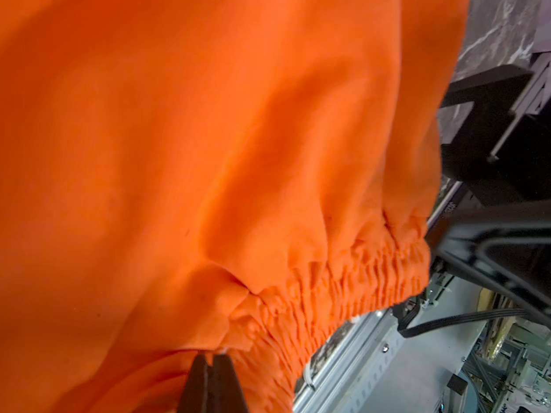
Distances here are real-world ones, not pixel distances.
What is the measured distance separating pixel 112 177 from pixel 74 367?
5.9 centimetres

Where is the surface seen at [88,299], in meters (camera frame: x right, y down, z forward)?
(-0.057, 0.027, 0.081)

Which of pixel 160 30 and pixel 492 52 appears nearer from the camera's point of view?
pixel 160 30

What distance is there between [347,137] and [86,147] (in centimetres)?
8.8

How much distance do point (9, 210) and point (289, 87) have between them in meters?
0.087

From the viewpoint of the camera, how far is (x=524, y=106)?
0.202 meters

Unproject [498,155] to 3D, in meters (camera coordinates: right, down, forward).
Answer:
(0.134, -0.030, 0.216)

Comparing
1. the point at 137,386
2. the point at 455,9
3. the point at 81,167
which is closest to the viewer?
the point at 81,167

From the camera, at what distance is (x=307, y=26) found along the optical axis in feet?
0.311

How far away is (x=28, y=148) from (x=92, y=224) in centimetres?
2.4

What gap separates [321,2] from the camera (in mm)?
95

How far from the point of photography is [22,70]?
2.25 inches

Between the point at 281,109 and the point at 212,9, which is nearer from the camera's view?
the point at 212,9

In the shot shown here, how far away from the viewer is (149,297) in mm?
94

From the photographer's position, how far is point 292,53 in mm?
95

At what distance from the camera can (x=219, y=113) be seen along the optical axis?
8.2 cm

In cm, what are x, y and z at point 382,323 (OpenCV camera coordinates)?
(10.2, 11.0, 32.9)

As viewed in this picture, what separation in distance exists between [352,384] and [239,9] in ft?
1.076

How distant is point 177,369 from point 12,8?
0.357 feet

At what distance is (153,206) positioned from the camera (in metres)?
0.080

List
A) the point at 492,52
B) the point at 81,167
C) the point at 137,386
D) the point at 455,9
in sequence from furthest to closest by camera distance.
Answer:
the point at 492,52 > the point at 455,9 > the point at 137,386 > the point at 81,167

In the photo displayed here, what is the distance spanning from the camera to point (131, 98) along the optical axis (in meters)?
0.068

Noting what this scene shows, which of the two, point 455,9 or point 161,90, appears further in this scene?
point 455,9
